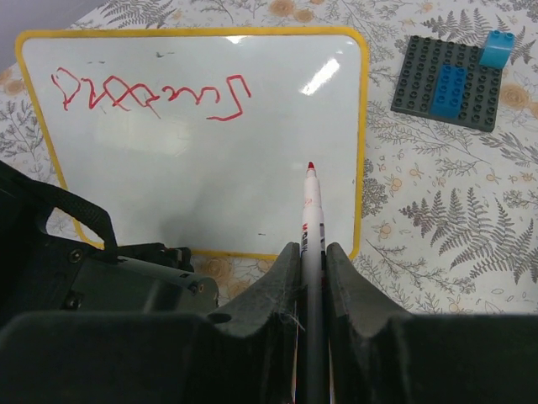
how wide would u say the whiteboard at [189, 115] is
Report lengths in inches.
That'd be about 8.1 in.
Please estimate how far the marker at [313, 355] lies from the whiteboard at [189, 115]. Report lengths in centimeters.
26.5 cm
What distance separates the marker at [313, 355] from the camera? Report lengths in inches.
Maybe 3.9 in.
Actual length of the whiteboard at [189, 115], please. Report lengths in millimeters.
It's 295 mm long.
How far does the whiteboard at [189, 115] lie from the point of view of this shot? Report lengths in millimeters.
Looks like 310 mm.
